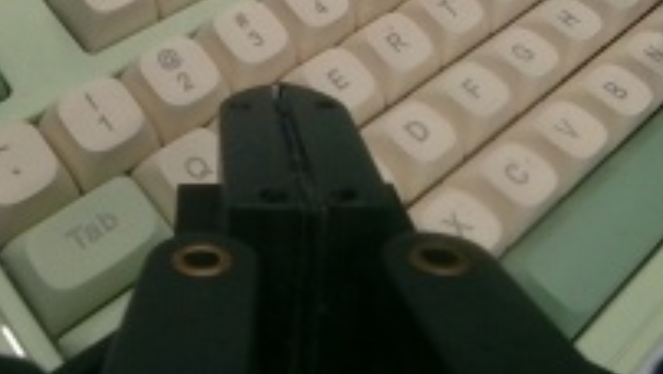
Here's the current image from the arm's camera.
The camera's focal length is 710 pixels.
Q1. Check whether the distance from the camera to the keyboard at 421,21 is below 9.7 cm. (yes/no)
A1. No.

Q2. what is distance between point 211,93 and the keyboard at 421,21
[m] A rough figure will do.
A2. Best guess: 0.06 m.

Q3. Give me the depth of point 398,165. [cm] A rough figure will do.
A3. Somewhere near 15 cm.

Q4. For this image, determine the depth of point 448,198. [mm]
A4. I'd estimate 145 mm.

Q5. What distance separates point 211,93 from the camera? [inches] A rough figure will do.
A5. The camera is 6 in from point 211,93.

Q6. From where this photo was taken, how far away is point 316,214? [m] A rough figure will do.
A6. About 0.08 m.

